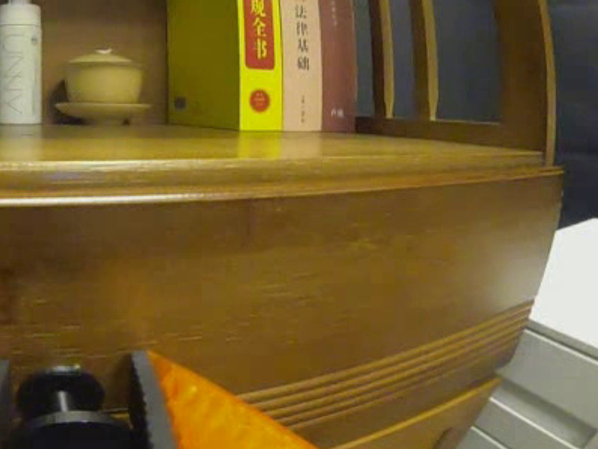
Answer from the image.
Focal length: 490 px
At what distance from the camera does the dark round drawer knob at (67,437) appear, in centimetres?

11 cm

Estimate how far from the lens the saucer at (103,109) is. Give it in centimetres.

42 cm

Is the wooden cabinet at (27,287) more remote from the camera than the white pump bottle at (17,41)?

no

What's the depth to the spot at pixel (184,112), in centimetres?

47 cm

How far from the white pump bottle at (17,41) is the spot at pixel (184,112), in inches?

7 in

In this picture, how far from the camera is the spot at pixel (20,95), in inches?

16 in

